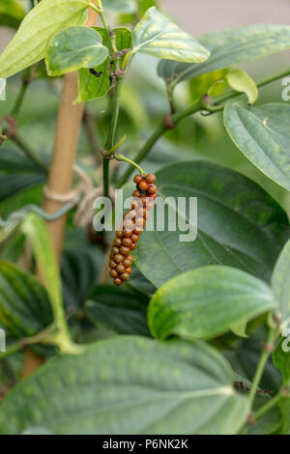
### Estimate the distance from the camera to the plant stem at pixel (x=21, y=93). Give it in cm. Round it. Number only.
50

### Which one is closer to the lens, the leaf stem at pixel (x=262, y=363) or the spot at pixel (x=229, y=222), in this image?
leaf stem at pixel (x=262, y=363)

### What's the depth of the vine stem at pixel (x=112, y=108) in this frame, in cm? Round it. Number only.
41

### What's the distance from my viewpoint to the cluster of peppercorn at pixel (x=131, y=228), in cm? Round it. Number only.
40

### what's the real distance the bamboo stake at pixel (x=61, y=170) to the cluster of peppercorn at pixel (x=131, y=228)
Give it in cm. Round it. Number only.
10

